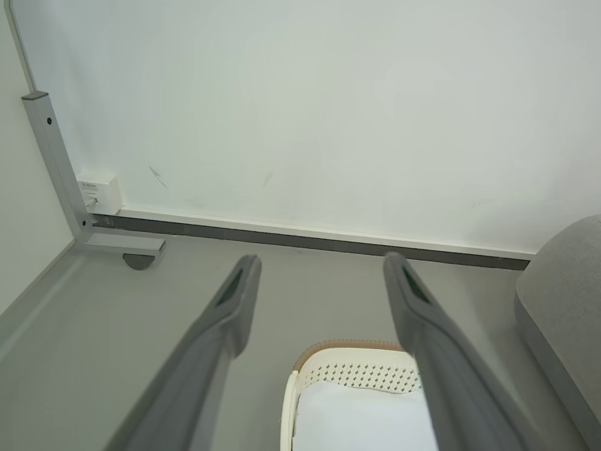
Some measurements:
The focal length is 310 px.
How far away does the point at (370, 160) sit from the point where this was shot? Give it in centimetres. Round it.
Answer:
73 centimetres
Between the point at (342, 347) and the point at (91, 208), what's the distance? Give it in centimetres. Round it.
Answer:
70 centimetres
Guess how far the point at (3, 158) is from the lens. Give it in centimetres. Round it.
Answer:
49 centimetres
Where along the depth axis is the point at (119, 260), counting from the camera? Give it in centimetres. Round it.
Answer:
76 centimetres
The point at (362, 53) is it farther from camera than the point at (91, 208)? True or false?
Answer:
False
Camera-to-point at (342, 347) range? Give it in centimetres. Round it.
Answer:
45 centimetres
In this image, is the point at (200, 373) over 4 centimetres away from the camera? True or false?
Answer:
True
